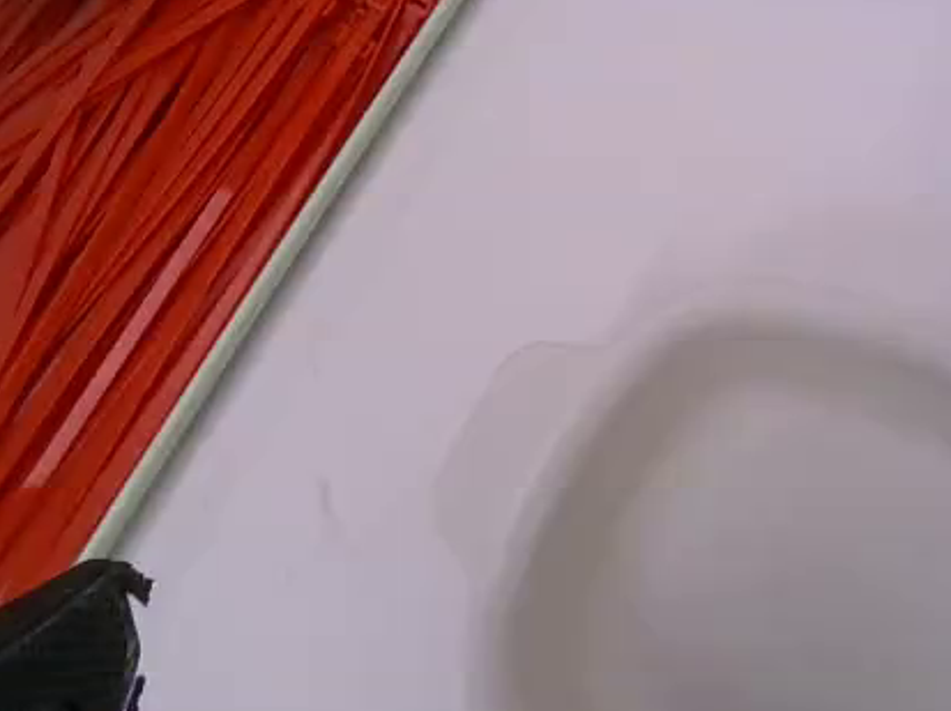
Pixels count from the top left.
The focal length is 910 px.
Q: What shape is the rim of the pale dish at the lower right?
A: Rounded, like an oval or circle
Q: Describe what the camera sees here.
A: A pale surface fills most of the view, with part of a rounded, pale dish-like object at the lower right. At the upper left, many thin red strips lie beyond a pale, straight edge, and a black gripper part shows in the bottom left corner.
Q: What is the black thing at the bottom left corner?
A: It looks like part of the robot's own gripper.
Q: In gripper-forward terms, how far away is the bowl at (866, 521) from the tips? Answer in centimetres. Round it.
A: 12
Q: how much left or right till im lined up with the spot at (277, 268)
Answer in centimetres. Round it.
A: 10 left
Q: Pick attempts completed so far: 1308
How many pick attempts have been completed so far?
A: So far, 1308 pick attempts have been completed.
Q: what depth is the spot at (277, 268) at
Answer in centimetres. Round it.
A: 30
